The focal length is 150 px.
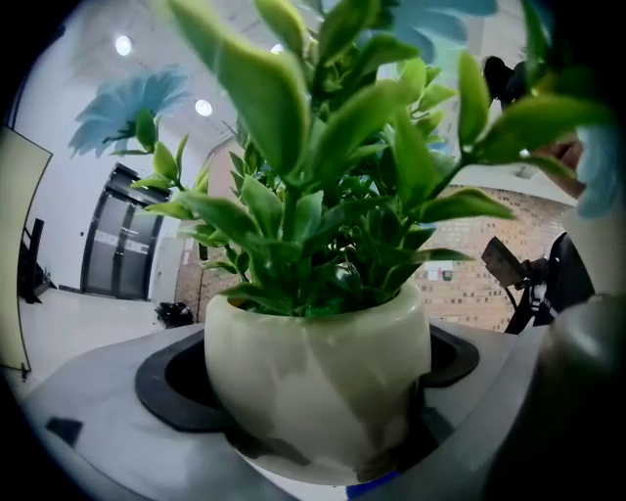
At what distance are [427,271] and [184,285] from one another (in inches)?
171.14

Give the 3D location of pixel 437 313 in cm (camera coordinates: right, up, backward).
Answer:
(115.9, -62.0, -112.5)

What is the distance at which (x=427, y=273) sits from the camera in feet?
4.06

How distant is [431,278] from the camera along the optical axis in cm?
121.5

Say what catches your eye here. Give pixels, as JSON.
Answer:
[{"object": "pot", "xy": [318, 377]}]

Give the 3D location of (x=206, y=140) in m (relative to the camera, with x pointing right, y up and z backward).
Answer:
(-3.861, 3.828, -3.802)

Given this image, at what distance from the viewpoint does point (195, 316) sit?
2.29m

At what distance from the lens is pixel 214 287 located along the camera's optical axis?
224.0 cm

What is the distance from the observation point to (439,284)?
117.4 cm

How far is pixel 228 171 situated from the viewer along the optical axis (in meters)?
3.02

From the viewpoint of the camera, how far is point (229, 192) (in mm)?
2743

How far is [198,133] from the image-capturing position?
344.0cm
